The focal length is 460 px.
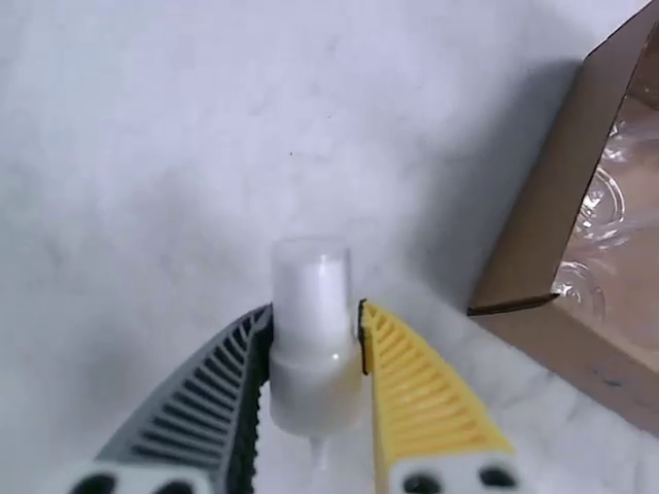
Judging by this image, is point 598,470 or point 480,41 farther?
point 480,41

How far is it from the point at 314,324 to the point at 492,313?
89 millimetres

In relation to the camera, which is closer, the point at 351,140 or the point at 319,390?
the point at 319,390

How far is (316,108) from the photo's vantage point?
8.23 inches

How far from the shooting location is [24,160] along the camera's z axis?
6.77 inches

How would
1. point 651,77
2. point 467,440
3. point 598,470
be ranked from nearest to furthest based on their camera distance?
point 467,440 < point 598,470 < point 651,77

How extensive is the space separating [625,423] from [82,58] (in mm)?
273

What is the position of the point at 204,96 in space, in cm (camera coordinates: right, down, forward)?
(-5.3, -6.5, 19.7)

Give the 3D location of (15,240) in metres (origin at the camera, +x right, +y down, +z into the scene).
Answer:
(-0.110, -0.003, 0.163)

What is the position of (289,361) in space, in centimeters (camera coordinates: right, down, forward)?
(-1.0, 2.7, 11.3)

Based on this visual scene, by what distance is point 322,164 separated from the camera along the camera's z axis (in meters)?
0.20

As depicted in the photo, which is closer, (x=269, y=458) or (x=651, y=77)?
(x=269, y=458)

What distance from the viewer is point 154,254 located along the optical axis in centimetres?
17.3

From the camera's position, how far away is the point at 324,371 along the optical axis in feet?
0.37

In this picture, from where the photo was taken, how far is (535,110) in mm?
239

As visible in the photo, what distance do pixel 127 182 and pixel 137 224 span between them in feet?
0.06

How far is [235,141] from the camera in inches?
7.66

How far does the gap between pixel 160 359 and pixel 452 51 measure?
0.20 meters

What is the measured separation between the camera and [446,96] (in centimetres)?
22.8

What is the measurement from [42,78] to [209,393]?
15.8 centimetres

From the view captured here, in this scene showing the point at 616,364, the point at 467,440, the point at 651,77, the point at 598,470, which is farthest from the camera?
the point at 651,77

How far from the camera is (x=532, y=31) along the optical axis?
255 mm

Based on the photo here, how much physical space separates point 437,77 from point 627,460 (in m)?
0.19
